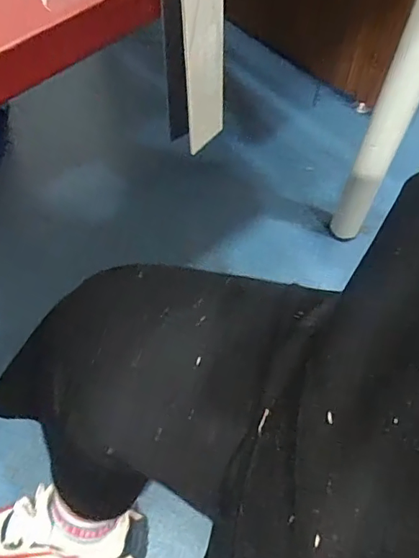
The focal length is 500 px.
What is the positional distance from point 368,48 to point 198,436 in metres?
0.82

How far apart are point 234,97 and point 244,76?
75mm

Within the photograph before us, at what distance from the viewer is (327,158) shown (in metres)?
1.21

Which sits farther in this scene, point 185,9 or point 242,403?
point 242,403

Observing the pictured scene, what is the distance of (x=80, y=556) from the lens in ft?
2.24

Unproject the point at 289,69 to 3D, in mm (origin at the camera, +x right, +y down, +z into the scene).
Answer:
(206, -542, 1333)

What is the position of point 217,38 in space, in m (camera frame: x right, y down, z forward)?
(0.004, -0.137, 0.291)

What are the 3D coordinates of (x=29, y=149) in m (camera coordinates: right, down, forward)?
(-0.411, -0.290, 1.129)

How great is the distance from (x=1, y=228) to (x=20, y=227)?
4.5 cm

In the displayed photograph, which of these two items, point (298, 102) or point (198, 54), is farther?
point (298, 102)

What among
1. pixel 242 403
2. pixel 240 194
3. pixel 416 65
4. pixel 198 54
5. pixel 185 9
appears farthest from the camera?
pixel 240 194

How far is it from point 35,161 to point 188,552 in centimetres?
87.2

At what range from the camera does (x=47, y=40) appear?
0.24 meters

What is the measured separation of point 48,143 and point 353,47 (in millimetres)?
669

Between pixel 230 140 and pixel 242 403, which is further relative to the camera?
pixel 230 140

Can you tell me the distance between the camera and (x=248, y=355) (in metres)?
0.41

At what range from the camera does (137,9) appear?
266 millimetres

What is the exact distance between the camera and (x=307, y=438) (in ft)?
0.74

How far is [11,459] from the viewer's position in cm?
86.5

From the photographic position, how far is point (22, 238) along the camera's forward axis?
115.4 centimetres

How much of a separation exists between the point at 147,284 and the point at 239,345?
0.335ft

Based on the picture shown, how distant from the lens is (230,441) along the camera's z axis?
412 millimetres

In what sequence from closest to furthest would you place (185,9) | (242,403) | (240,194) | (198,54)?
1. (185,9)
2. (198,54)
3. (242,403)
4. (240,194)
